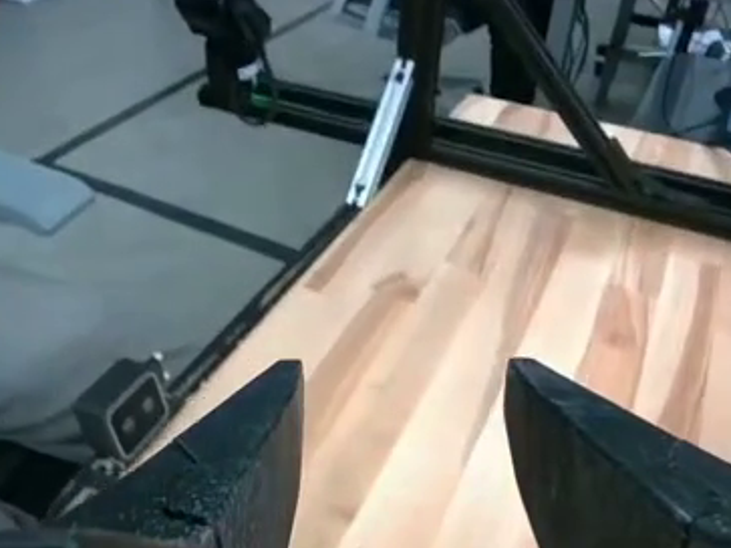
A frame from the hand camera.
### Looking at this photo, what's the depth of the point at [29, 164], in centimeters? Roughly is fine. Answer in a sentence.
Measured from the camera, the point at [29, 164] is 85 centimeters away.

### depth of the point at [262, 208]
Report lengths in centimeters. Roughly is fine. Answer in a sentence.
The z-distance from the camera to the point at [262, 208] is 214 centimeters.

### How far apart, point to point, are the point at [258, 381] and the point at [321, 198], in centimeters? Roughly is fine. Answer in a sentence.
The estimated distance from the point at [321, 198] to the point at [258, 381] is 212 centimeters.

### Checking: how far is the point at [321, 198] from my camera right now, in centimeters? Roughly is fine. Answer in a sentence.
In this image, the depth of the point at [321, 198] is roughly 219 centimeters.

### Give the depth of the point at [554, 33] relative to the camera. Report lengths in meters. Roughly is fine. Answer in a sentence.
Along the camera's viewing axis, the point at [554, 33] is 1.64 meters out.

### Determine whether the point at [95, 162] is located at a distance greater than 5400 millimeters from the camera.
nope

